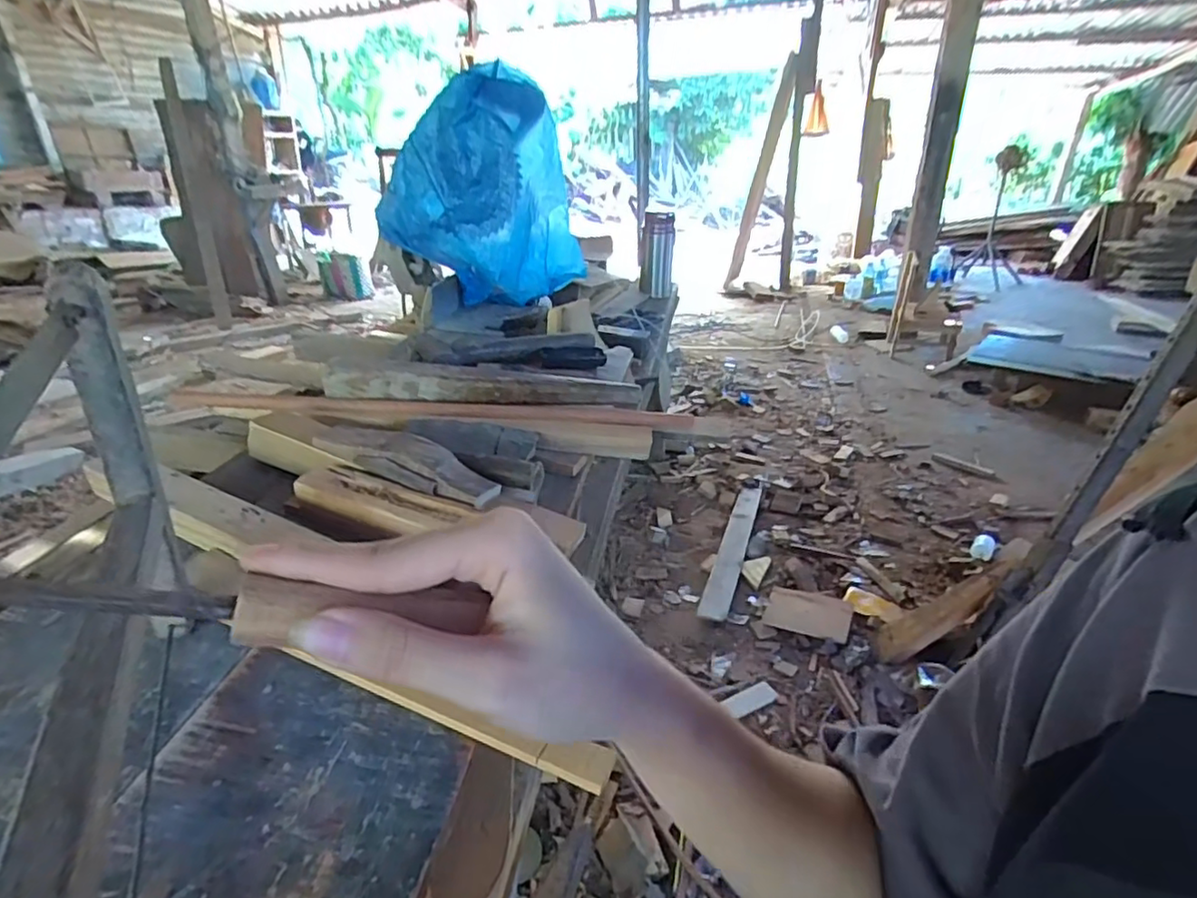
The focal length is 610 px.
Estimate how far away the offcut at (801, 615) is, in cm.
148.8
